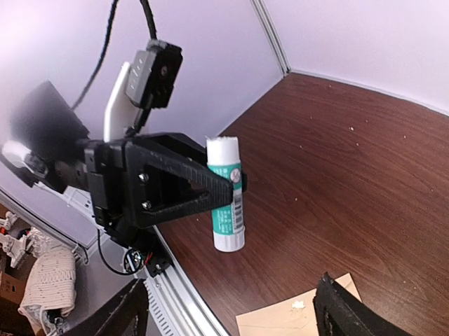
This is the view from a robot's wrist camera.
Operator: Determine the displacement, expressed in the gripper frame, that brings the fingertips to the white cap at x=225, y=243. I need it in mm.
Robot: You'd move 4 mm left, 31 mm down and 68 mm forward.
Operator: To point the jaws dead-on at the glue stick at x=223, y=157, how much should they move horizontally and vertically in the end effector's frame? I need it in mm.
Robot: Go 5 mm left and 29 mm up.
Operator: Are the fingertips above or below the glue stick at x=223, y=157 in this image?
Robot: The fingertips appear below the glue stick at x=223, y=157 in the image.
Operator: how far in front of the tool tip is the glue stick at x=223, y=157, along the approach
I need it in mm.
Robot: Close to 85 mm.
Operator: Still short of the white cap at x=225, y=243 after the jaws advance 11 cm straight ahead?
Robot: No.
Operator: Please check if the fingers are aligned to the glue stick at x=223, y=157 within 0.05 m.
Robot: Yes.
